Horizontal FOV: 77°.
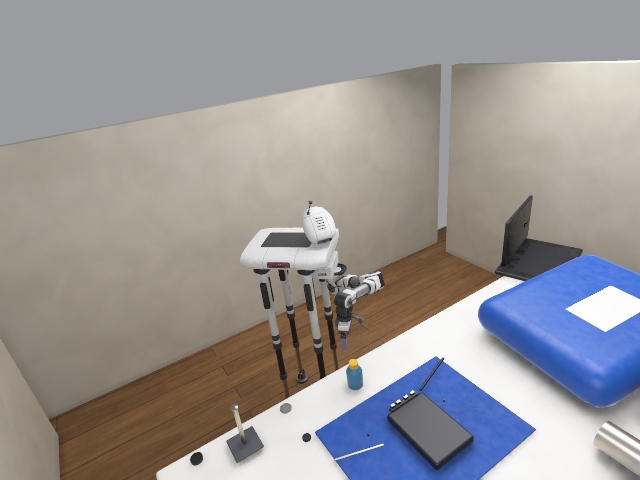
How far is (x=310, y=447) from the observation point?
1.75m

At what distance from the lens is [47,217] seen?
2587mm

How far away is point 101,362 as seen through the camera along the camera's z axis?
309.0cm

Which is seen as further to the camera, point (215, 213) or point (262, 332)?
point (262, 332)

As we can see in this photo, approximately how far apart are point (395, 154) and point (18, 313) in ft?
10.87

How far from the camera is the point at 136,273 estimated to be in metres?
3.01

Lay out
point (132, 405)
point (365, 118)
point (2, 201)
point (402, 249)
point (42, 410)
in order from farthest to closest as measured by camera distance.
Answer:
point (402, 249) → point (365, 118) → point (132, 405) → point (42, 410) → point (2, 201)

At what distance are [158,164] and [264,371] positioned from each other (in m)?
1.76

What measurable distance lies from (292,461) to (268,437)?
6.69 inches

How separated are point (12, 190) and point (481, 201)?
3725mm

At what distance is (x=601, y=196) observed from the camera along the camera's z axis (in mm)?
2973

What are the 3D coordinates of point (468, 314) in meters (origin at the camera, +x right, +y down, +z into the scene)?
(0.888, 0.446, 2.419)

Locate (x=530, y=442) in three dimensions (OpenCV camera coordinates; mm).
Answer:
(864, 831, 1659)

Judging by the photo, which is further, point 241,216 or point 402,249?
point 402,249

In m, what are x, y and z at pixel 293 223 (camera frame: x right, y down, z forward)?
(-0.236, -0.147, 3.608)

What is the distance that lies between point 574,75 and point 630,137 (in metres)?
0.58

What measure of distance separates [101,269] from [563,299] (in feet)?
9.58

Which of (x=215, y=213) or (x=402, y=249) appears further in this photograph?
(x=402, y=249)

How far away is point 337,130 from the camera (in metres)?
3.53

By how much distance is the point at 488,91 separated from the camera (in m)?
3.47

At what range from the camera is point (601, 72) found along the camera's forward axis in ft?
8.92

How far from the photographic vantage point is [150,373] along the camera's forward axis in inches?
131.35

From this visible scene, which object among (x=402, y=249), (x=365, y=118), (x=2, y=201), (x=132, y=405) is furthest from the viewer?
(x=402, y=249)
